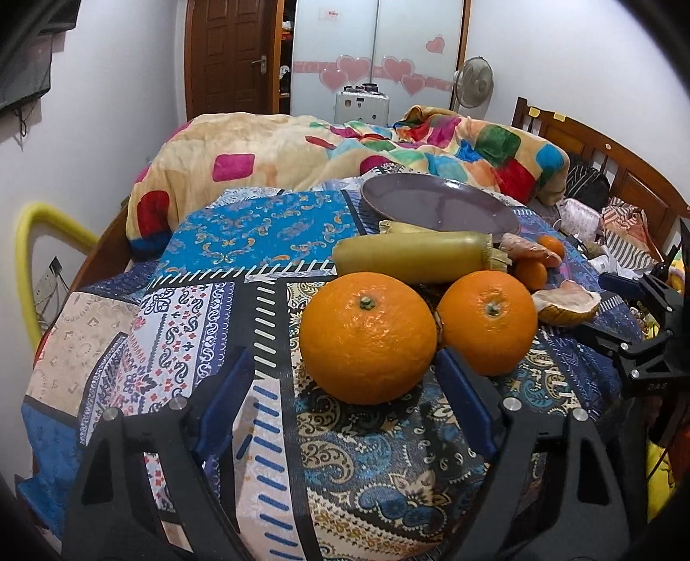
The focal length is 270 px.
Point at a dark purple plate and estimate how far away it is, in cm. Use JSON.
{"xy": [427, 201], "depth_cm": 31.4}
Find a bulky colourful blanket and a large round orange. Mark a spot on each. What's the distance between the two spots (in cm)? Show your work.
Bulky colourful blanket: at (214, 154), depth ≈ 50.3 cm
Large round orange: at (367, 332), depth ≈ 10.4 cm
Gap across the image ≈ 43.1 cm
Depth gap = 50.3 - 10.4 = 39.9 cm
Straight-line distance = √(gap across the image² + depth gap²) = √(43.1² + 39.9²) = 58.7 cm
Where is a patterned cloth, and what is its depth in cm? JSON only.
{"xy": [327, 478], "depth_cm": 9.4}
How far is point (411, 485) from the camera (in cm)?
9.0
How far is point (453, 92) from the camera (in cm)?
176.1
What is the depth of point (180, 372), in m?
0.129
